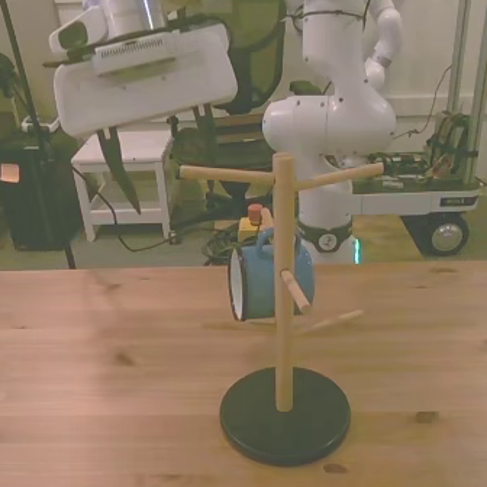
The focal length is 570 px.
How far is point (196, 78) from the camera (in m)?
0.623
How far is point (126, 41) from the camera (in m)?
0.599
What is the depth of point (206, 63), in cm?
62.1
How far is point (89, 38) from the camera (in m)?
0.592
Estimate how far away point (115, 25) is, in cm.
58.5
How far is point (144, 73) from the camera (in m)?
0.620
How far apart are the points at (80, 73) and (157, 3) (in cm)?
11.0
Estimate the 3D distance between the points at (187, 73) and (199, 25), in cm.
5.7
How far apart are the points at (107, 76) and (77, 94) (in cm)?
3.9
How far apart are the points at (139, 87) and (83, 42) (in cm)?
7.1
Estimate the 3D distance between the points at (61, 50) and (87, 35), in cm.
3.2
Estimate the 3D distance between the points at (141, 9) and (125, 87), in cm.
7.9
